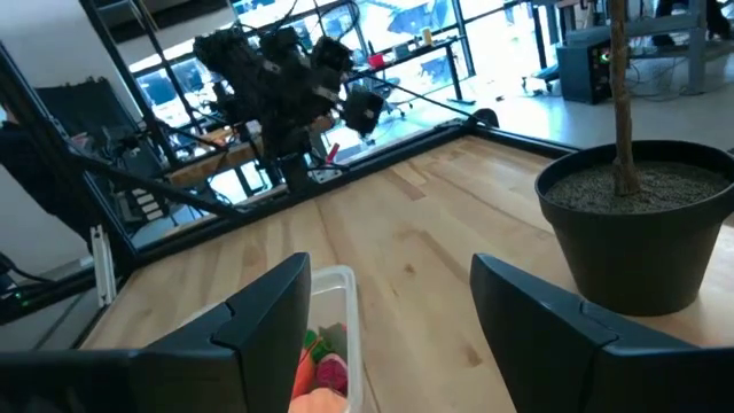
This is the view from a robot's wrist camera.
sideways offset the potted plant vs gripper
A rough figure will do. Answer in a sentence. The off-center distance of the potted plant from the gripper centerline is 165 mm right.
Are my fingertips within 500 mm of the stem? yes
Still short of the potted plant after the jaws advance 180 mm straight ahead? no
